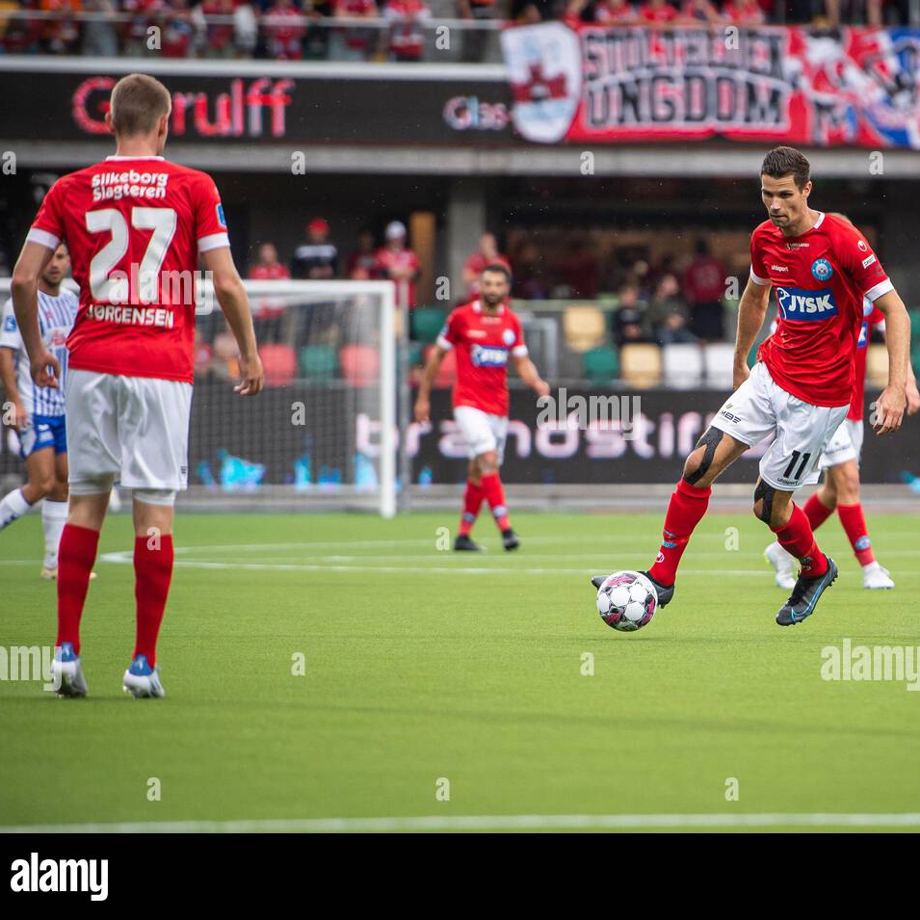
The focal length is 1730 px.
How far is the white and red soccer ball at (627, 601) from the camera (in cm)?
782.4
